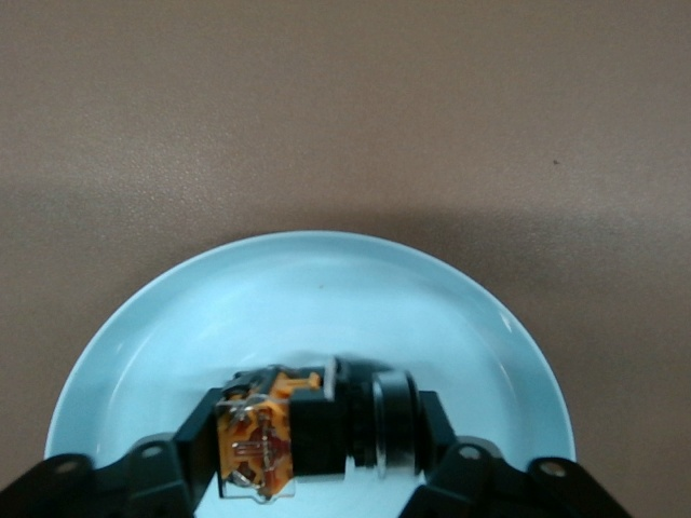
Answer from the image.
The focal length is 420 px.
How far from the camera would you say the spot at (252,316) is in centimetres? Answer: Looks like 15.1 cm.
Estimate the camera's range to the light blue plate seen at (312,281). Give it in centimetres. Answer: About 14.9 cm from the camera.
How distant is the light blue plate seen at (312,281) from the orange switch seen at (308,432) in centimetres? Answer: Estimated: 5.0 cm.
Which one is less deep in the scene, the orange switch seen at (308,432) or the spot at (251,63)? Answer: That's the orange switch seen at (308,432).
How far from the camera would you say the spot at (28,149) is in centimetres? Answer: Its depth is about 14.8 cm.
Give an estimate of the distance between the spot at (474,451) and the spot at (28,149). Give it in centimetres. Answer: About 17.7 cm.
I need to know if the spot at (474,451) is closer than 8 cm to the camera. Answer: No
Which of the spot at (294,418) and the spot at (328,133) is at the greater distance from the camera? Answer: I think the spot at (328,133).
